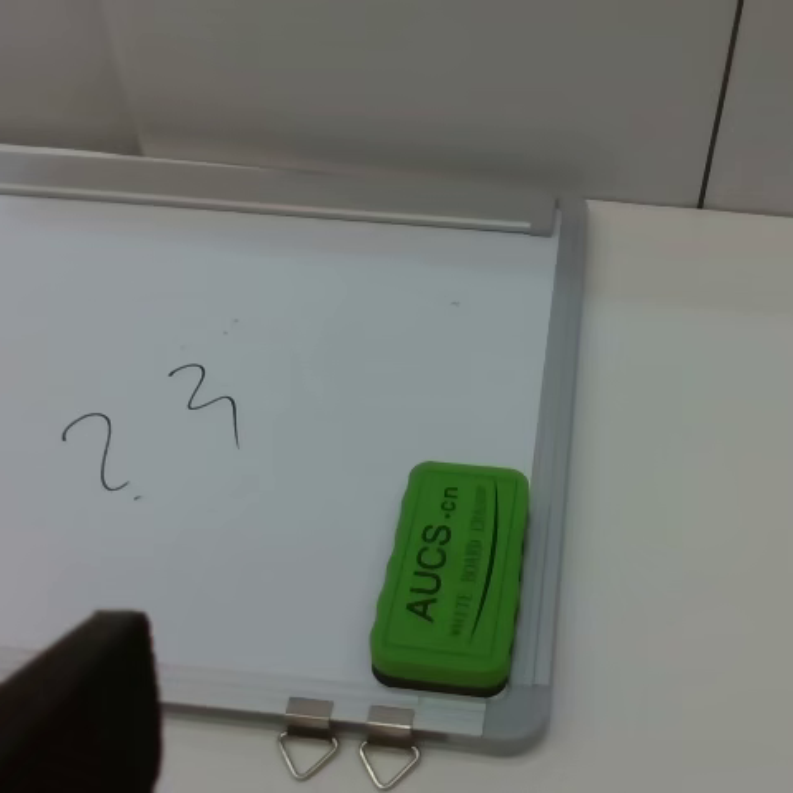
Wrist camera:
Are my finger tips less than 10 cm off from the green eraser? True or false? False.
